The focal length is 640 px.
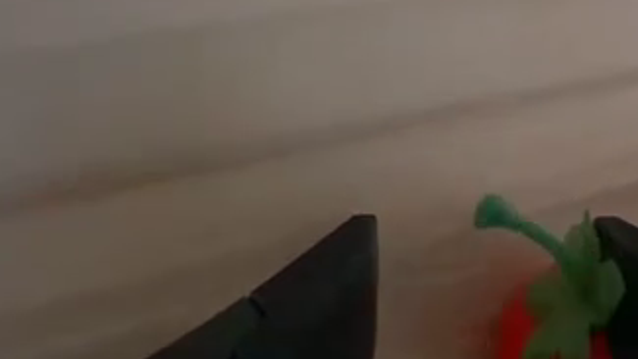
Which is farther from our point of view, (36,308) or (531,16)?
(531,16)

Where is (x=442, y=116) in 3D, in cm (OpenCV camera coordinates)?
(2.4, -1.2, 12.2)

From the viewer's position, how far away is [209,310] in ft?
0.37

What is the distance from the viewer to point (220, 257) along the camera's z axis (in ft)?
0.37

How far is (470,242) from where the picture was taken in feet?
0.41

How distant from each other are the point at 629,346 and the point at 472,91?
5.8 cm

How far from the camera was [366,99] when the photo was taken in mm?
118

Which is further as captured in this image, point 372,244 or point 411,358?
point 411,358

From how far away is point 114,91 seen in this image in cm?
10.6

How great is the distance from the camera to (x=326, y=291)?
7.9 centimetres

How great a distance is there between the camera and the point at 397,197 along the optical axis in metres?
0.12

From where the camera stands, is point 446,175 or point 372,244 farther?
point 446,175

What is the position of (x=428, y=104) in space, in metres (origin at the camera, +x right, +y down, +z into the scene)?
(0.022, -0.015, 0.121)

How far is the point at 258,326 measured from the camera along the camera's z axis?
70 millimetres

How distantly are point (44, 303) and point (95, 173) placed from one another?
21mm

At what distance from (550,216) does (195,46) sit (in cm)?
7.9

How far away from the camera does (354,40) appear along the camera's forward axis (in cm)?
11.6

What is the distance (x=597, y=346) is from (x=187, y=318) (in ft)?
0.22

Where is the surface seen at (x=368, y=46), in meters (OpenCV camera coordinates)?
(0.009, -0.025, 0.117)

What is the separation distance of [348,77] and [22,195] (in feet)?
0.18

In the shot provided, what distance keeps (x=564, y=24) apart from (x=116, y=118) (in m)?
0.09
